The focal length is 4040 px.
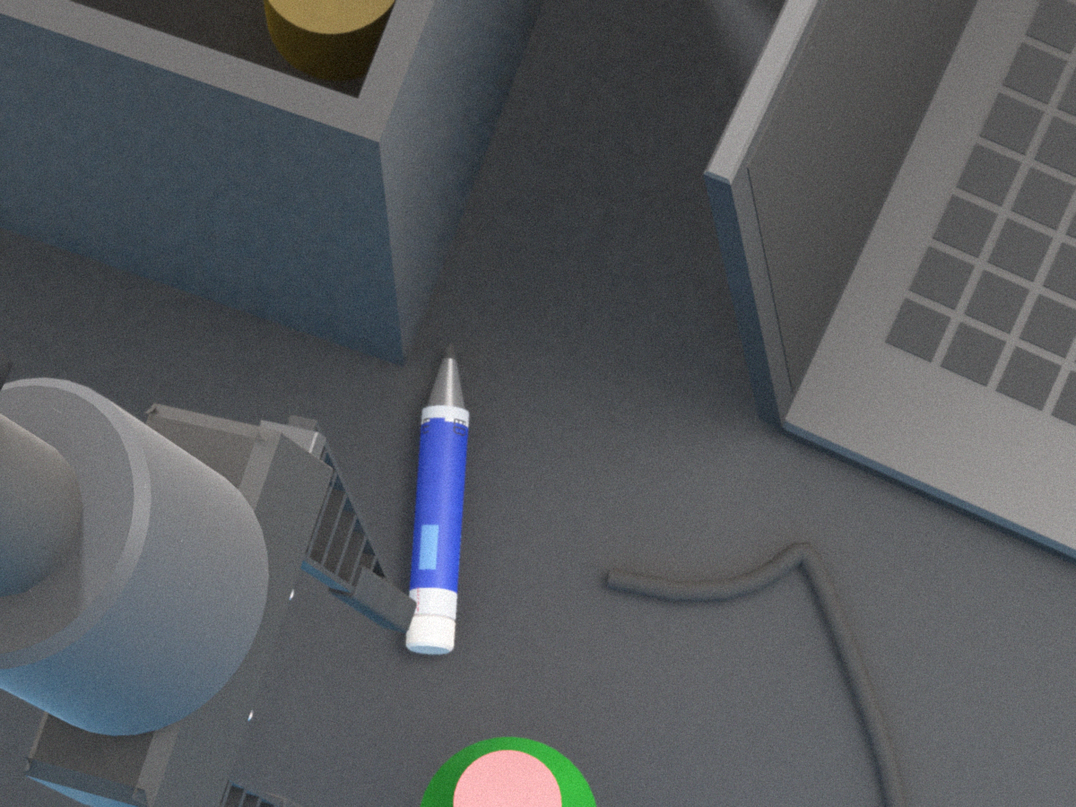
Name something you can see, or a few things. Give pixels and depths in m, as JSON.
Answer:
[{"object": "marker", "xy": [438, 513], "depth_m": 1.262}]

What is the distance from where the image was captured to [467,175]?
1282 millimetres

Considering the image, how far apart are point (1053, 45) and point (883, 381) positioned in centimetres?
12.6

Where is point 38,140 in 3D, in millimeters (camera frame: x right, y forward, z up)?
(-147, 1191, 78)

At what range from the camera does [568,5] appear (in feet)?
4.339

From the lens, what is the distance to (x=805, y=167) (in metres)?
1.156

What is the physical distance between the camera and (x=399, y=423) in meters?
1.285

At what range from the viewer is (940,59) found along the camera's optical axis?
4.216 feet

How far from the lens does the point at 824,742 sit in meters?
1.258

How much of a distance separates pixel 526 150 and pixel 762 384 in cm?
12.7

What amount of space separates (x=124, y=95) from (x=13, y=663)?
0.683 ft

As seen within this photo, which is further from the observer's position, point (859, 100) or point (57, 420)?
point (859, 100)

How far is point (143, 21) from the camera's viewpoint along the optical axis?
4.323 feet

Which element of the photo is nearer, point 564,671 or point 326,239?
point 326,239

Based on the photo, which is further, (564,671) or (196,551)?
(564,671)

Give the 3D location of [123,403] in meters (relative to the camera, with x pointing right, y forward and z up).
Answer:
(-0.132, 1.287, 0.000)

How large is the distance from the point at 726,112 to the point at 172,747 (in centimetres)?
37.0

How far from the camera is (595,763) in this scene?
125.6 centimetres
